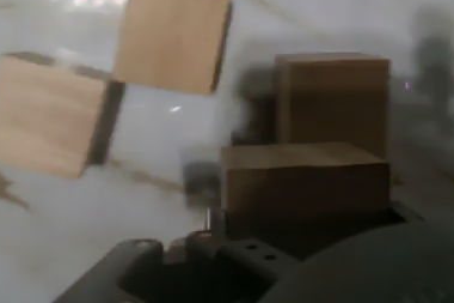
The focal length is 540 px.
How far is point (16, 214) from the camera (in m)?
0.334
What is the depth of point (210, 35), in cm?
28.1
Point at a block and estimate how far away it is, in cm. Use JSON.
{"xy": [173, 28], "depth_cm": 28.1}
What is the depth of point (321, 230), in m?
0.177
